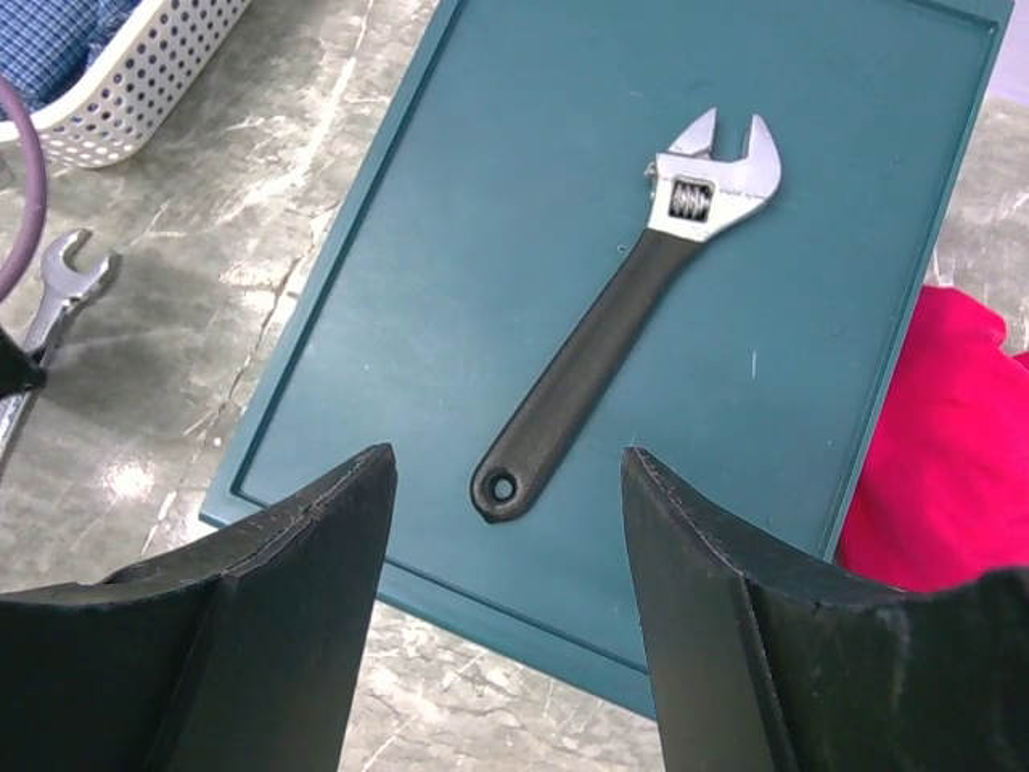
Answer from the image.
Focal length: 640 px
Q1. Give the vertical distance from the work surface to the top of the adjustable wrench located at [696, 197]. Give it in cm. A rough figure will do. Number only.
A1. 17

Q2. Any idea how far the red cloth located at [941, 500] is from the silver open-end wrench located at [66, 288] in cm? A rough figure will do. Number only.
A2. 55

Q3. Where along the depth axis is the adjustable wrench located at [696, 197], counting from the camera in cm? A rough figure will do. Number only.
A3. 25

